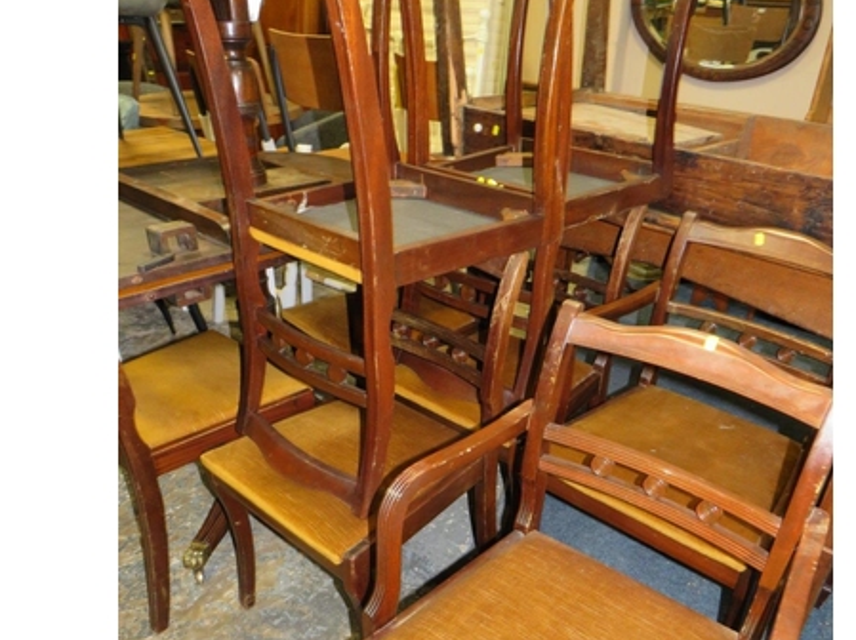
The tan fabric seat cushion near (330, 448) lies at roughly 1702 millimetres from the camera.
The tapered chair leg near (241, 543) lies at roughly 1862 millimetres from the camera.
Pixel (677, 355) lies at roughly 1416 millimetres from the camera.
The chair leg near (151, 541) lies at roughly 1789 millimetres from the camera.
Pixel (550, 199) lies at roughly 1664 millimetres from the camera.
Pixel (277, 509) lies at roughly 1611 millimetres from the camera.
